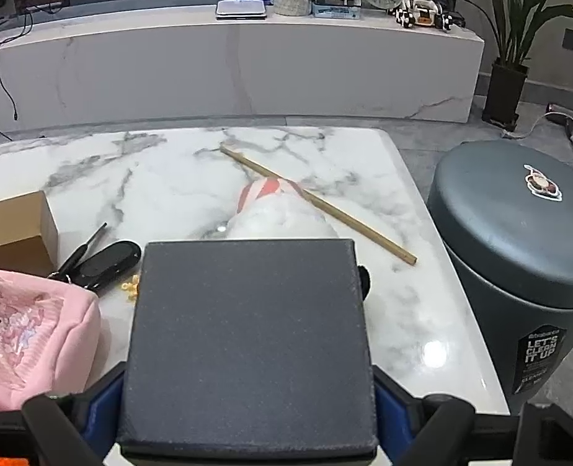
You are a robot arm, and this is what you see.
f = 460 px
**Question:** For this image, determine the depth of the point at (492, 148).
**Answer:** I'd estimate 50.9 centimetres.

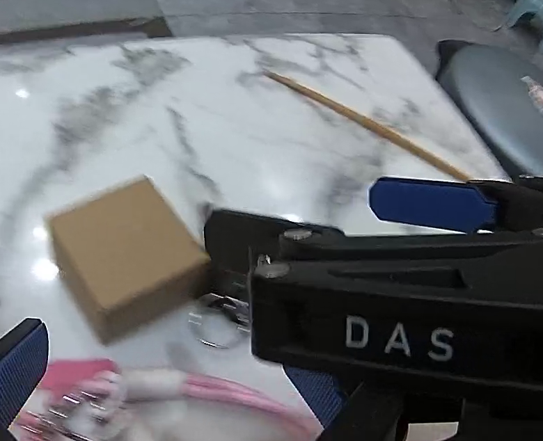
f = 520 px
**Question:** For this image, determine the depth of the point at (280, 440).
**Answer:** I'd estimate 24.5 centimetres.

